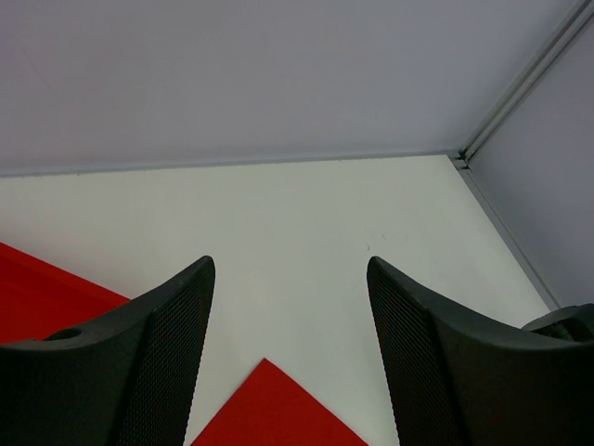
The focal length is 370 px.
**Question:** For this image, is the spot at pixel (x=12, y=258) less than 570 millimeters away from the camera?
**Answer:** yes

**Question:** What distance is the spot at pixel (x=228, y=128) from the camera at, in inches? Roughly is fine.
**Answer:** 24 inches

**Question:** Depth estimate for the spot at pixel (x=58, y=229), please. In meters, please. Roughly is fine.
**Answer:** 0.51 meters

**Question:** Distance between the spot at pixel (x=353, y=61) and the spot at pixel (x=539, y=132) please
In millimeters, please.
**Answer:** 425 millimeters

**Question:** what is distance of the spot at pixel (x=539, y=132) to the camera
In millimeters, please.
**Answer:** 716 millimeters

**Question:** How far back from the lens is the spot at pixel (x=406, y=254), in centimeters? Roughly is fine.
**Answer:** 63 centimeters

